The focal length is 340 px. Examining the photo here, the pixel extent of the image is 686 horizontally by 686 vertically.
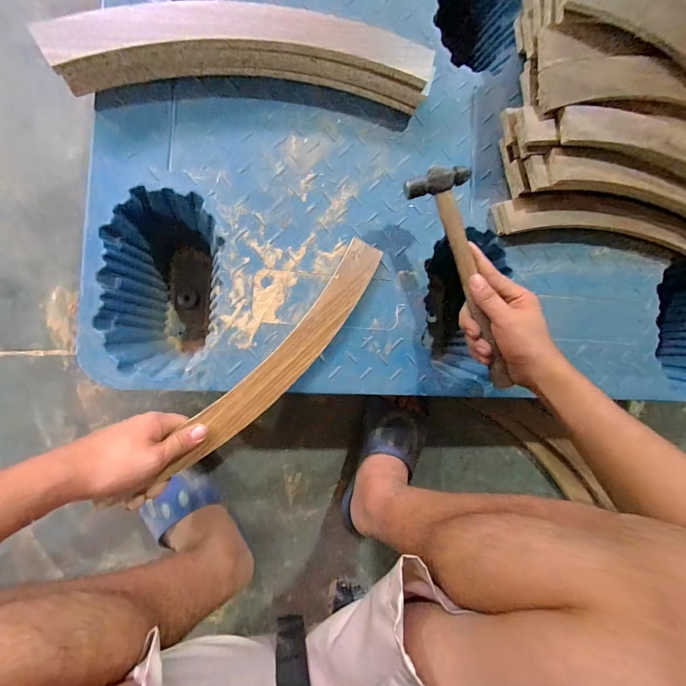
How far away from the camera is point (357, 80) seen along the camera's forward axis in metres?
0.438

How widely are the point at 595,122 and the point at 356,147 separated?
313 mm

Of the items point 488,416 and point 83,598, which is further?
point 488,416

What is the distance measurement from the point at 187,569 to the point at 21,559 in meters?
0.307

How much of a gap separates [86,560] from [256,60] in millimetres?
732

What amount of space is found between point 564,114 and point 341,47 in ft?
0.968

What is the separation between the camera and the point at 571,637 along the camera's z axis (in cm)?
18.0

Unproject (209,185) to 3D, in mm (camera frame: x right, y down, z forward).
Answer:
(-168, -198, 422)

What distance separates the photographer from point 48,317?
0.510 m

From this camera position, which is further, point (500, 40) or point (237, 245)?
point (500, 40)

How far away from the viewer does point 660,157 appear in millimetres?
460

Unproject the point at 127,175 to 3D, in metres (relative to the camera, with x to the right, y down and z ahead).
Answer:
(-0.259, -0.202, 0.403)

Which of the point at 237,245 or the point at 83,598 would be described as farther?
the point at 237,245

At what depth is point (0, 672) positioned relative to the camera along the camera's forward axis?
0.181 m

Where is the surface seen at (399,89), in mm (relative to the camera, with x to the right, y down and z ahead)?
(74, -333, 440)

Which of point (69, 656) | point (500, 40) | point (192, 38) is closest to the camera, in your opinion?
point (69, 656)

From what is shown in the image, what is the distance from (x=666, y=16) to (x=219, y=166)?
600 millimetres

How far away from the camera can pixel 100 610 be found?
247 millimetres

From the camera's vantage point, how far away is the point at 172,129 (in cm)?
41.8

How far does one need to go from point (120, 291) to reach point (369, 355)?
0.333m

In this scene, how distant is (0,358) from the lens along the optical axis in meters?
0.495

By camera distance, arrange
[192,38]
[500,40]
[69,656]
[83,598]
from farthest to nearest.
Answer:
[500,40], [192,38], [83,598], [69,656]

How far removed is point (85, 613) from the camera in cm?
23.6
